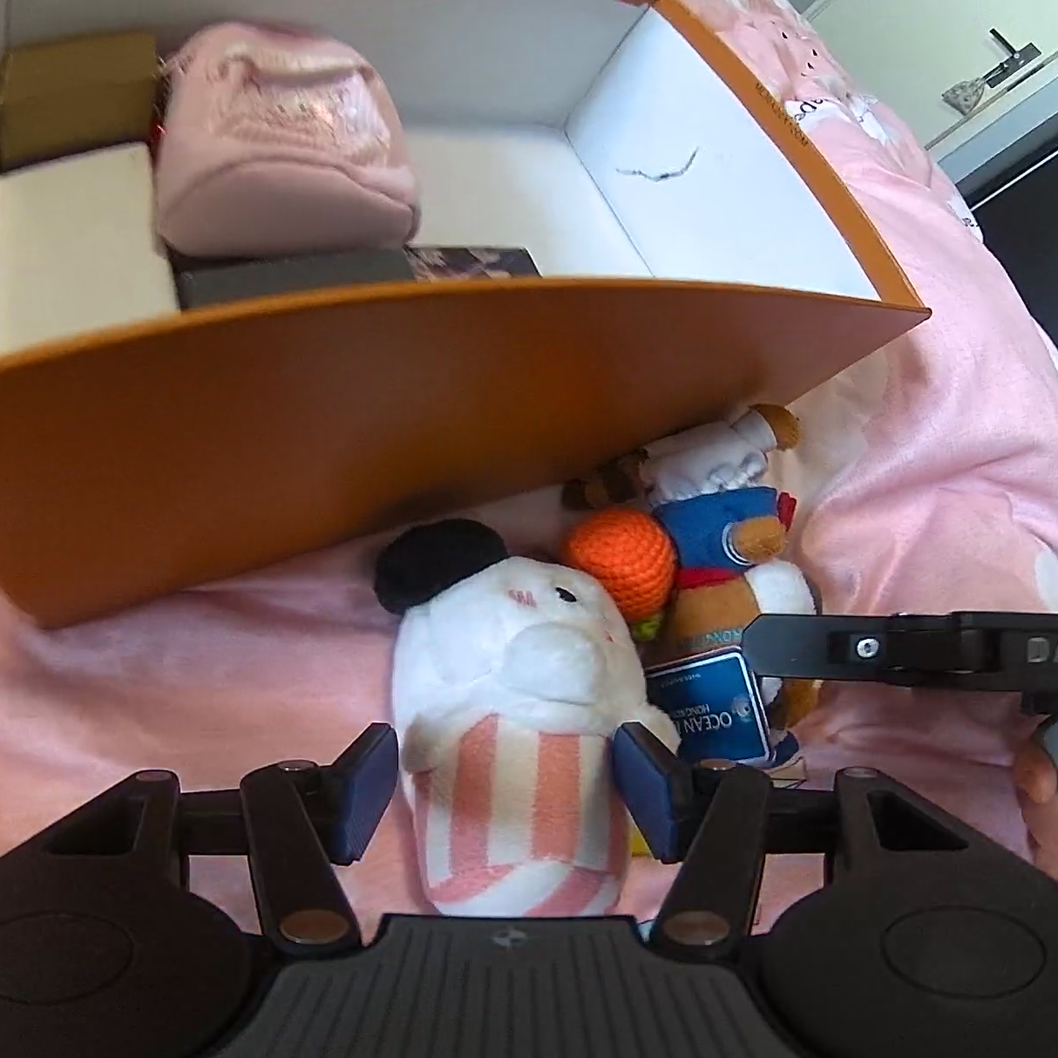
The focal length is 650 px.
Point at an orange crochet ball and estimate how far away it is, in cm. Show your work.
Pixel: (624, 548)
Edges: (587, 519), (669, 597)
Span in pixels = √((669 - 587)² + (597 - 519)²) = 113 px
Actual span ≈ 3.9 cm
Distance = focal length × actual span / span in pixels = 650 × 3.9 / 113 = 22.4 cm
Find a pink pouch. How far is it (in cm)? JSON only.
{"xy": [280, 155], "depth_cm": 15.2}
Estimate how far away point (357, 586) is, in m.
0.189
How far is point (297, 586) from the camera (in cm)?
18.1
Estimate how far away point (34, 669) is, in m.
0.136
